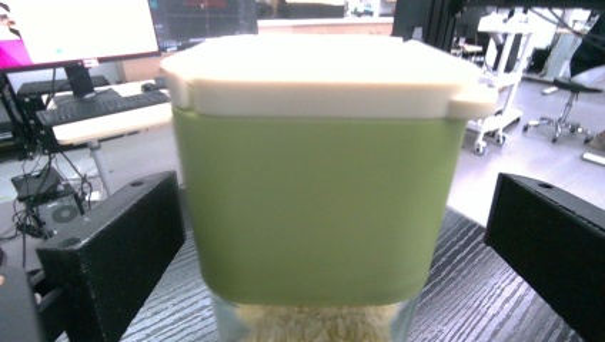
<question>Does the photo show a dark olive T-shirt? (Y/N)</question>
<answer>N</answer>
<question>When you look at this photo, can you tell me which of the two, point (587, 47) or point (318, 264), is positioned farther away from the camera that took it?</question>
<answer>I think point (587, 47).</answer>
<question>Is a cream-white lid visible? (Y/N)</question>
<answer>Y</answer>
